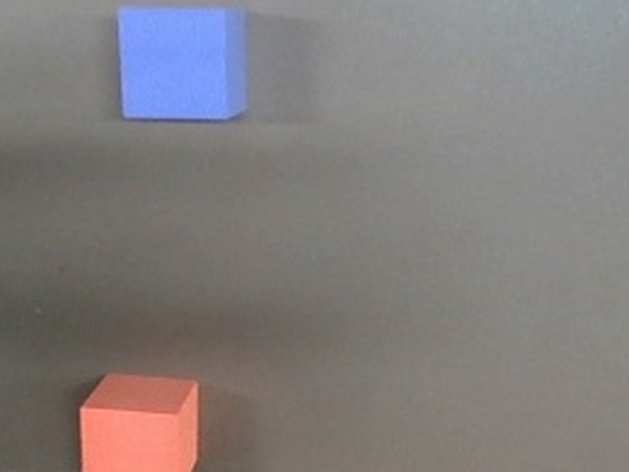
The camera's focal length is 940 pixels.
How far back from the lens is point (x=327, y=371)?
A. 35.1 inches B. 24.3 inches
B
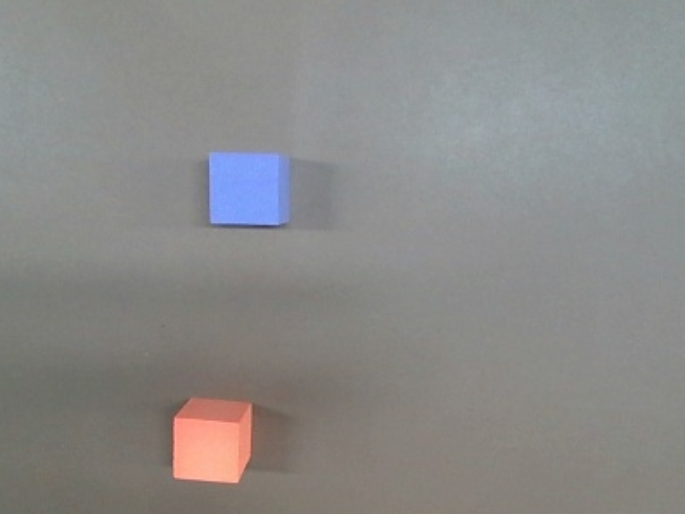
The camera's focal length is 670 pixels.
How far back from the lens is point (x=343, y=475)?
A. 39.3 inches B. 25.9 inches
B
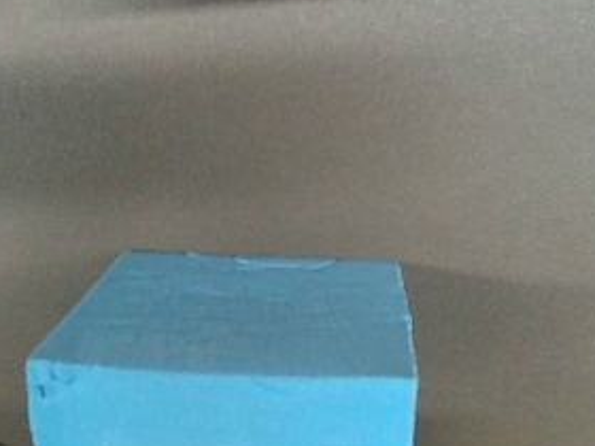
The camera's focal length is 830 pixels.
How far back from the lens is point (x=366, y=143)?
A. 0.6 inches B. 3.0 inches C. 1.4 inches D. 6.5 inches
D
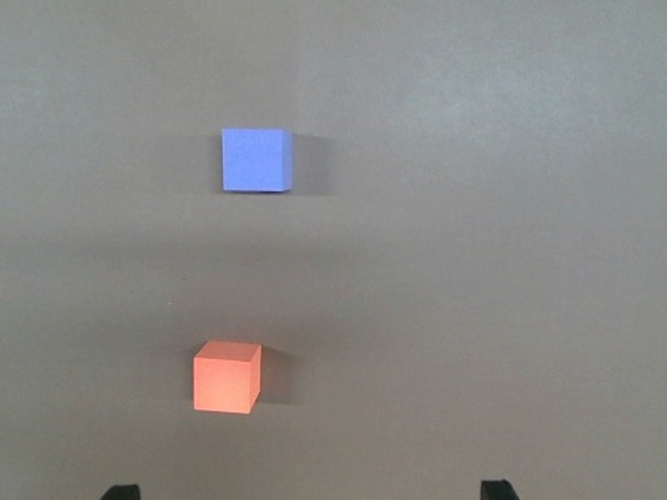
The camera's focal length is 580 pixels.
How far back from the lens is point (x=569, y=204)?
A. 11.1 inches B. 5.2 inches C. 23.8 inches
C
